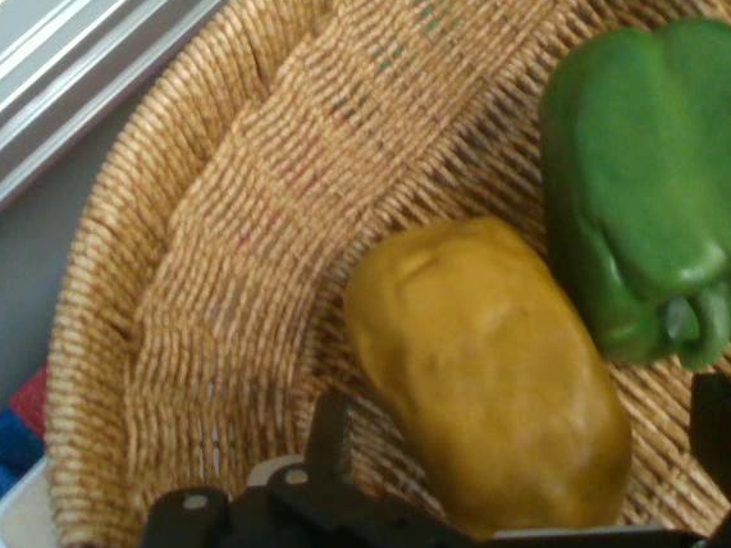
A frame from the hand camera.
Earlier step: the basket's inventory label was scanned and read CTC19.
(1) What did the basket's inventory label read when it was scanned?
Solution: CTC19
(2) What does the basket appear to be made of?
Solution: Woven wicker-like strands
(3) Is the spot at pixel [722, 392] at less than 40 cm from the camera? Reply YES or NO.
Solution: YES.
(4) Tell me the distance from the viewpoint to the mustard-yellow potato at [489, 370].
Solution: It's 18.2 cm away.
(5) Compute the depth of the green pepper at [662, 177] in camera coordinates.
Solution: 18.4 cm, roughly.
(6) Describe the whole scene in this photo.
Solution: A round woven basket holds a green bell pepper and a lumpy mustard-yellow object shaped like a potato. Dark gripper parts show along the bottom and right edges. Outside the basket are a grey surface, a ridged silvery strip, and a bit of something red and blue.
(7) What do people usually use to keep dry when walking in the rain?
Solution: An umbrella or raincoat
